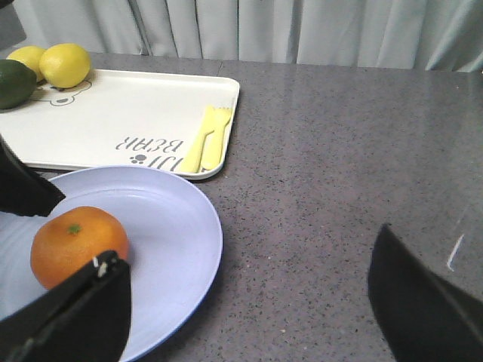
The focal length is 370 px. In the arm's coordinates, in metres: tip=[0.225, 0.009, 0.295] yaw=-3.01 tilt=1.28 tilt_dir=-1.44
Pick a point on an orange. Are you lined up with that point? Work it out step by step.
Orange: at (68, 241)
Spot straight below the gripper: below the picture
Gap right in the picture: about -0.137 m
Gap up in the picture: about 0.125 m
Picture right, in the arm's axes = (cos(yaw), sin(yaw)) = (cos(-3.01), sin(-3.01)) = (-0.991, -0.131)
Picture up, in the arm's axes = (-sin(yaw), cos(yaw)) = (0.131, -0.991)
Move = gap right * picture right + gap up * picture up = -0.137 * (-0.991, -0.131) + 0.125 * (0.131, -0.991) = (0.152, -0.106) m
Goal = tip + move = (0.225, 0.009) + (0.152, -0.106) = (0.377, -0.097) m
Distance to move = sqrt(0.152^2 + (-0.106)^2) = 0.185 m
Lined up (within 0.02 m)? 0.185 >= 0.02, so no
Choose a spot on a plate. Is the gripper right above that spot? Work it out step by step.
Plate: at (170, 220)
Spot straight below the gripper: below the picture
Gap right in the picture: about -0.077 m
Gap up in the picture: about 0.202 m
Picture right, in the arm's axes = (cos(yaw), sin(yaw)) = (cos(-3.01), sin(-3.01)) = (-0.991, -0.131)
Picture up, in the arm's axes = (-sin(yaw), cos(yaw)) = (0.131, -0.991)
Move = gap right * picture right + gap up * picture up = -0.077 * (-0.991, -0.131) + 0.202 * (0.131, -0.991) = (0.103, -0.190) m
Goal = tip + move = (0.225, 0.009) + (0.103, -0.190) = (0.328, -0.181) m
Distance to move = sqrt(0.103^2 + (-0.190)^2) = 0.216 m
Lined up (within 0.02 m)? 0.216 >= 0.02, so no
